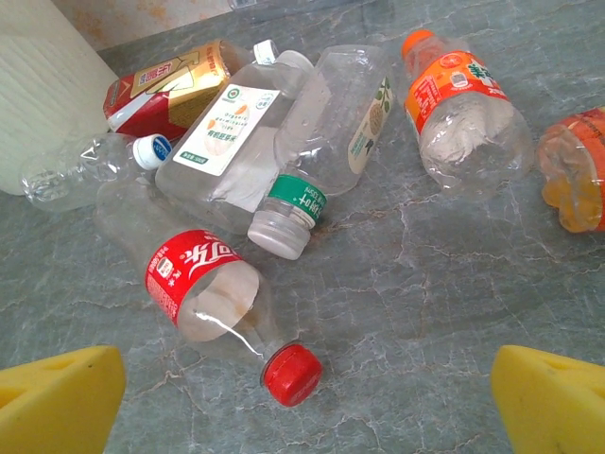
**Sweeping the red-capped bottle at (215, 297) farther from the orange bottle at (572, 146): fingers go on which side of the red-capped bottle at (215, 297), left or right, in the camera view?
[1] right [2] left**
1

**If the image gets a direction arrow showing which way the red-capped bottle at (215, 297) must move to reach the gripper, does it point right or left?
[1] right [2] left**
1

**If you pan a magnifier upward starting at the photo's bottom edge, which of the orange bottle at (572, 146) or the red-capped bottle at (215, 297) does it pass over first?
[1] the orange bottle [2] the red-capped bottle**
2

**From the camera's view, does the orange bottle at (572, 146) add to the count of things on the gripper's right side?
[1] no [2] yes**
2

